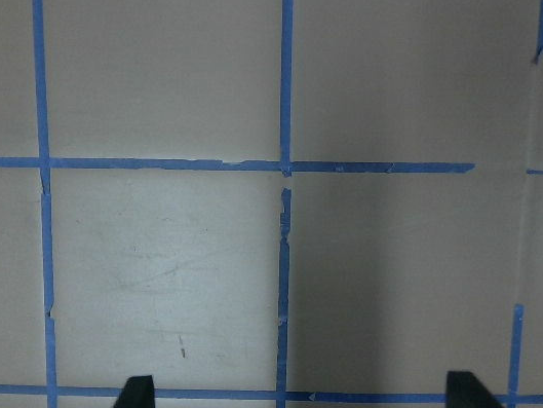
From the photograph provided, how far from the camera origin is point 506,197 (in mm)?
479

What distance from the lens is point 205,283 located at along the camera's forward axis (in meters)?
0.483

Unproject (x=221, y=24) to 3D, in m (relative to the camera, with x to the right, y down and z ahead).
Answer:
(-0.048, -0.172, 0.458)

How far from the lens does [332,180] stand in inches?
18.68

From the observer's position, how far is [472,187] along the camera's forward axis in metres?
0.477

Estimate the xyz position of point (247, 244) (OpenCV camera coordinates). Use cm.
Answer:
(-2.4, 4.0, 48.0)

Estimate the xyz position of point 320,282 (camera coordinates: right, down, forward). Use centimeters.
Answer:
(5.0, 7.9, 48.5)

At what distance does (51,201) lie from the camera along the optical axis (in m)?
0.473

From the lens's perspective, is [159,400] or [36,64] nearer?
[36,64]

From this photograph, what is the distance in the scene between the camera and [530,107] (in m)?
0.470

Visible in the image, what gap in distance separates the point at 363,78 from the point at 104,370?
1.302 feet

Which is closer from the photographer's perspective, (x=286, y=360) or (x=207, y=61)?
(x=207, y=61)

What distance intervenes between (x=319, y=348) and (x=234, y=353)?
88 millimetres

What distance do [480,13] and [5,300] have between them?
0.550 meters

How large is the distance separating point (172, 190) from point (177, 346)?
162 mm

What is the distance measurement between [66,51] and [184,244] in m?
0.219

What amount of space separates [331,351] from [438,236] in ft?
0.527

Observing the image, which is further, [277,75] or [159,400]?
[159,400]

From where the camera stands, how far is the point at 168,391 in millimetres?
494

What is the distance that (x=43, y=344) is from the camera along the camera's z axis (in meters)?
0.487

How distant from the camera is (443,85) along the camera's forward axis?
1.532 ft
